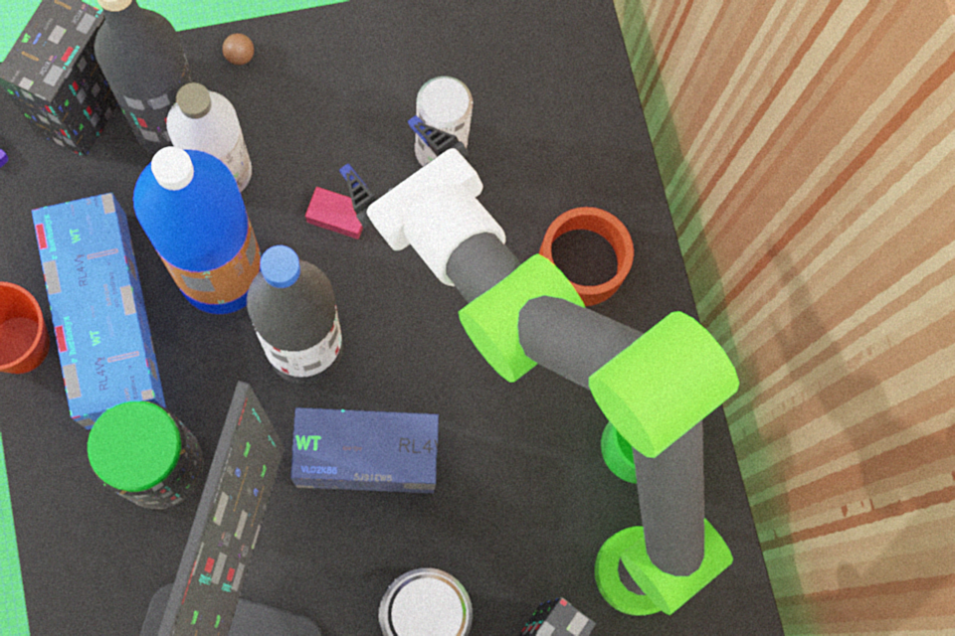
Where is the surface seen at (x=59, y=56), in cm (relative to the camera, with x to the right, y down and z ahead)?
(-39.3, -24.6, 125.4)

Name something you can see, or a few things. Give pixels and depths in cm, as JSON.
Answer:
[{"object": "ball", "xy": [238, 49], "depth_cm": 138.9}, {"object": "block", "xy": [333, 213], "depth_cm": 136.3}]

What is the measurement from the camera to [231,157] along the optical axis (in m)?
1.29

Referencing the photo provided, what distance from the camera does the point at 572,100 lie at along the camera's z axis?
1.43 meters

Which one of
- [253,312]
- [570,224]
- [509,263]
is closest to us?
[509,263]

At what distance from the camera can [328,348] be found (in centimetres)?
124.4

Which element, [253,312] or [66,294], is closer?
[253,312]

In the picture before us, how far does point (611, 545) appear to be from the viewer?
1.28m

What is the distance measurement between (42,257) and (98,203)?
0.07 m

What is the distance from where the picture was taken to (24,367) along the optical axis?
1.29m

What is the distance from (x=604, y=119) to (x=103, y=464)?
63.0cm

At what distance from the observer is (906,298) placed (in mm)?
964

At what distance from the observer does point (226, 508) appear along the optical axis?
98.6 cm

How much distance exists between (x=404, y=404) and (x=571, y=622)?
0.31 m

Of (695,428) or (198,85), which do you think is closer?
(695,428)

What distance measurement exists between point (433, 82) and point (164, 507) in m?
0.48

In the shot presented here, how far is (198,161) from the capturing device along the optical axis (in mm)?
1105

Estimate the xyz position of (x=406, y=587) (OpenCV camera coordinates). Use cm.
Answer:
(-5.9, 22.4, 110.9)
